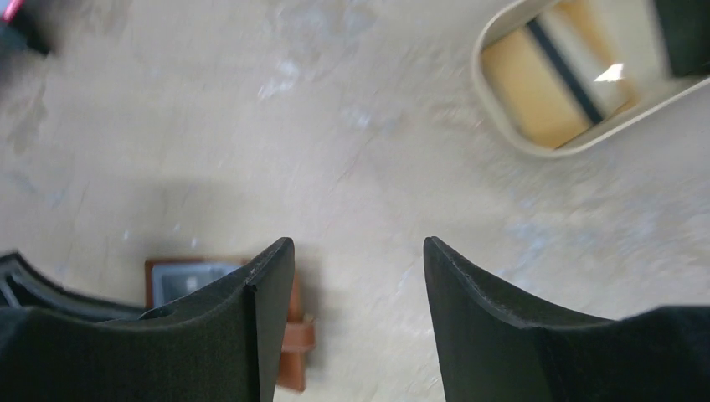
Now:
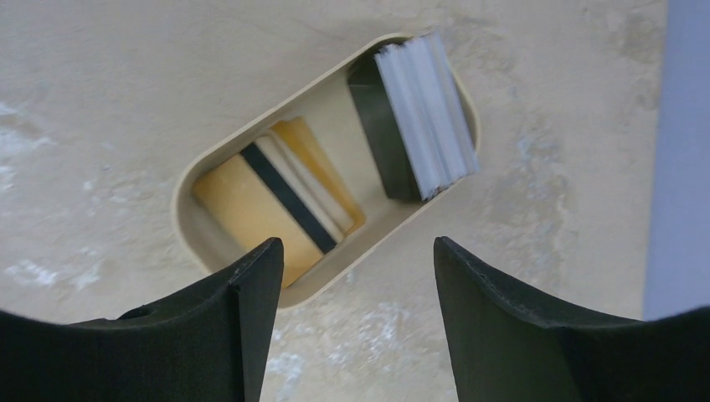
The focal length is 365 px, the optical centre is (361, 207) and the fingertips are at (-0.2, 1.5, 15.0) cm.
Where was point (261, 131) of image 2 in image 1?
[547, 6]
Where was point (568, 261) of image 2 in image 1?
out of view
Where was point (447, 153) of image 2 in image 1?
out of view
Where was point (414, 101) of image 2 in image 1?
out of view
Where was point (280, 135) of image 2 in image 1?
[563, 11]
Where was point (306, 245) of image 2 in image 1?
[573, 113]
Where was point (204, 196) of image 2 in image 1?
[490, 62]
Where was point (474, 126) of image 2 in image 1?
out of view
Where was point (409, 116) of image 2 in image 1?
out of view
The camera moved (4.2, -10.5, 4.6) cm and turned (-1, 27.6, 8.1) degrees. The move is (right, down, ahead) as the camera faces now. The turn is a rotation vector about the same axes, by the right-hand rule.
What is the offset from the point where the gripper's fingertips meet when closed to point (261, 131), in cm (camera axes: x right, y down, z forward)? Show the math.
In image 1: (547, 6)
Lens distortion: small
Without the rotation = (547, 6) rotated by (1, -27.6, -8.1) degrees = (331, 7)
Shift in y = 7 - 131 = -124 px
Pixels from centre = 7 - 207 = -200 px
Depth = (focal length * move down - pixels from centre * move ahead) / shift = (365 * (-10.5) - (-200) * 4.6) / (-124) = (-3832.5 - (-920)) / (-124) = -2912.5 / (-124) = 23.5 cm
Right of the camera = (x - centre x) * depth / focal length = (261 - 361) * 23.5 / 365 = -6.4 cm
Down from the camera = (y - centre y) * depth / focal length = (131 - 207) * 23.5 / 365 = -4.9 cm
Offset = (right, down, depth) - fingertips = (-6.4, -4.9, 23.5) - (-0.2, 1.5, 15.0) = (-6.2, -6.4, 8.5) cm
Between the fingers? no
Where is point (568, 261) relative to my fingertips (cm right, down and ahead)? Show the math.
In image 1: out of view, so can't triangulate
Estimated depth ~ 32.4 cm
Right of the camera ~ 18.6 cm
Down from the camera ~ 4.9 cm
Offset = (right, down, depth) - fingertips = (18.6, 4.9, 32.4) - (-0.2, 1.5, 15.0) = (18.8, 3.4, 17.4) cm
Between the fingers? no
